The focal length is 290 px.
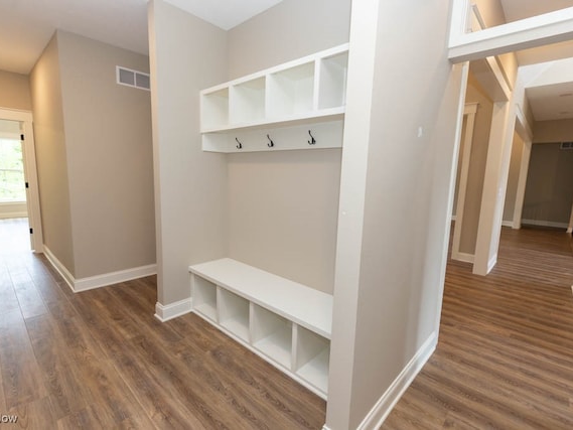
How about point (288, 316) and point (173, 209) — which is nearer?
point (288, 316)

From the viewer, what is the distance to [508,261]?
15.7 ft

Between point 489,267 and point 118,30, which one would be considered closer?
point 118,30

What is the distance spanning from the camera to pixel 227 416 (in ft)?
5.32

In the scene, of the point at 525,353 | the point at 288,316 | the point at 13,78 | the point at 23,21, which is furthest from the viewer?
the point at 13,78

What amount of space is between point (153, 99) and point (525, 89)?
18.6ft

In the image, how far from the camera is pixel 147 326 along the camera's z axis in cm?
251

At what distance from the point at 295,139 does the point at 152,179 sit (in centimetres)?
230

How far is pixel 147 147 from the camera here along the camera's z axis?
3574 mm

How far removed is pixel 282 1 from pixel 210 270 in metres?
2.37

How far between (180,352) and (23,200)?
8.74 meters

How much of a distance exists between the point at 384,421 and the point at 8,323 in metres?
3.11

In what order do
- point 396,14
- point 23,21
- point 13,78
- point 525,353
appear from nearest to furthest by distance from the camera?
point 396,14 < point 525,353 < point 23,21 < point 13,78

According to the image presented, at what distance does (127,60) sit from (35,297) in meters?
2.80

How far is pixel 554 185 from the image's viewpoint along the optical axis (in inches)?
330

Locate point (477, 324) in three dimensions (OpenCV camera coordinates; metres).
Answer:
(1.79, 1.03, 2.71)

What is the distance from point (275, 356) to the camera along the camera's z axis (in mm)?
2087

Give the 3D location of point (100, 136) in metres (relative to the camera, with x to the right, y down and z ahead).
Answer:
(-2.09, -0.88, 3.20)

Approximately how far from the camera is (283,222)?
2.49 meters

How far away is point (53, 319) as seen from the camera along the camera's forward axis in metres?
2.58

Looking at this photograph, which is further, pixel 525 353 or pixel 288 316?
pixel 525 353

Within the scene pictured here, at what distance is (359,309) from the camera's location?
1.31 metres

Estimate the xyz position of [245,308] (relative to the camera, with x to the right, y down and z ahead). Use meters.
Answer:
(-0.38, 0.87, 2.66)
